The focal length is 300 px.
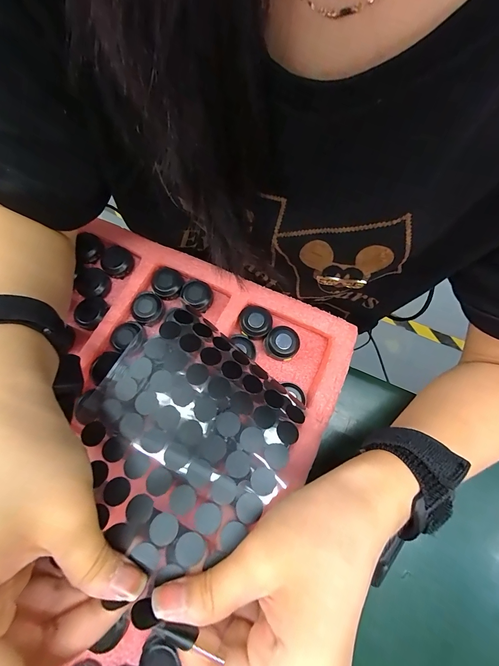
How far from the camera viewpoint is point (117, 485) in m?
0.16

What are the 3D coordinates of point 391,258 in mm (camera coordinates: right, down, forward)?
(92, -48, 194)

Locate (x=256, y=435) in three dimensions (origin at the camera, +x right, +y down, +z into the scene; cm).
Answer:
(0.4, 5.8, 17.0)

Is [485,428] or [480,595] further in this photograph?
[480,595]

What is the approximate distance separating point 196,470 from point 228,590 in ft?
0.18

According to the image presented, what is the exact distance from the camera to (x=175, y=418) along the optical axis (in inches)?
6.78

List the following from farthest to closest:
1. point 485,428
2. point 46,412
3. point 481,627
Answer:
point 481,627 > point 485,428 > point 46,412

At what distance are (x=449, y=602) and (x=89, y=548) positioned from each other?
26.3cm

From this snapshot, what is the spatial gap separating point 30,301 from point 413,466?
233 mm

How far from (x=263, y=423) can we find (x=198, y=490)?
0.163ft

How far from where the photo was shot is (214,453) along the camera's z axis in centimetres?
16.6

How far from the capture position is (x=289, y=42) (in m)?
0.12

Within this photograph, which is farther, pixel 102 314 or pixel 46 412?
pixel 102 314

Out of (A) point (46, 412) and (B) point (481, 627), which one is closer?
(A) point (46, 412)

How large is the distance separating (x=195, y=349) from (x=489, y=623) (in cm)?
28.3

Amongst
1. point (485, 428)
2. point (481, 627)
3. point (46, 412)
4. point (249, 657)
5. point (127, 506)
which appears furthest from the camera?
point (481, 627)

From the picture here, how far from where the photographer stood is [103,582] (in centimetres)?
12.3

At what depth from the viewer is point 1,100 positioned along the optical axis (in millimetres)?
177

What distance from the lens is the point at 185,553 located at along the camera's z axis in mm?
144

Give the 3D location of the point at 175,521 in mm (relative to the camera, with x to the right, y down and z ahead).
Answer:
(-37, 95, 150)

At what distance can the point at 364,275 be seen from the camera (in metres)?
0.21

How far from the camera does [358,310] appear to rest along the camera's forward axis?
0.30 m

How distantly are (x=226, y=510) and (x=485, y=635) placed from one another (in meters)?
0.22
